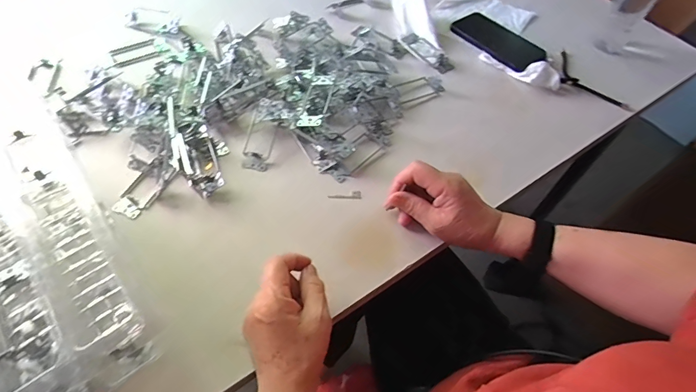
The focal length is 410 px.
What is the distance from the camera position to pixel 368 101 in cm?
61.5

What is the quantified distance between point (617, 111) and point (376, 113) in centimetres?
36.4

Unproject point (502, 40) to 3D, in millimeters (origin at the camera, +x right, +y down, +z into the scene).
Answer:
(264, -266, 696)

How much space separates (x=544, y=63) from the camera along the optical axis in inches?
24.44

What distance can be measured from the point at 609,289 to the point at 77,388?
0.493 meters

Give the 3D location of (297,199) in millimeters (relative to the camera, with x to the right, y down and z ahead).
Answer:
(-64, 4, 522)

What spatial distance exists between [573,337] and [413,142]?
1.282 feet

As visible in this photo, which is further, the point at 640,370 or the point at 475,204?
the point at 475,204

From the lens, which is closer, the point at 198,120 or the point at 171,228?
the point at 171,228

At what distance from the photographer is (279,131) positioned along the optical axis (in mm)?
576

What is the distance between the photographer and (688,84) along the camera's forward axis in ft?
2.071

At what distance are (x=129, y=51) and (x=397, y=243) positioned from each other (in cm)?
52.2

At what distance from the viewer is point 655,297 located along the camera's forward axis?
0.392 m

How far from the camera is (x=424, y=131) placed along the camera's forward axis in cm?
60.6

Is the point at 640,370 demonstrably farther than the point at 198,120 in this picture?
No

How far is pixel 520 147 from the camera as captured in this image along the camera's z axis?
0.663 m

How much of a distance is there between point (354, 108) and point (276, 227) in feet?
0.637

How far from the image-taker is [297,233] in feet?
1.671

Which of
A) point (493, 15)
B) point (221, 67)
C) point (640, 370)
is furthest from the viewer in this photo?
point (493, 15)

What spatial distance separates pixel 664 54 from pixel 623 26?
8.5 centimetres

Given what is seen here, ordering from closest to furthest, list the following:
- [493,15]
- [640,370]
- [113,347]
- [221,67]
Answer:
[640,370]
[113,347]
[221,67]
[493,15]

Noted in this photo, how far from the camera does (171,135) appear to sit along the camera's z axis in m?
0.523

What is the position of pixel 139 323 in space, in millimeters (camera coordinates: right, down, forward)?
(-167, 102, 326)
